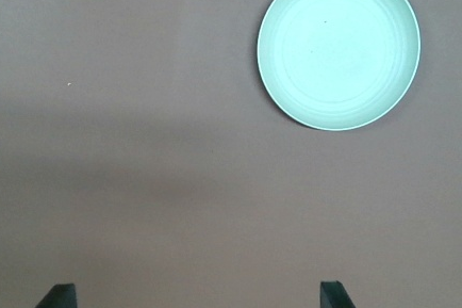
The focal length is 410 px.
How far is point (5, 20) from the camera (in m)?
0.60
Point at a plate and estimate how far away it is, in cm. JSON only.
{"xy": [337, 45], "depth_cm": 58.4}
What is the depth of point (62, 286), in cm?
14.7
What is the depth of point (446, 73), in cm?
58.6
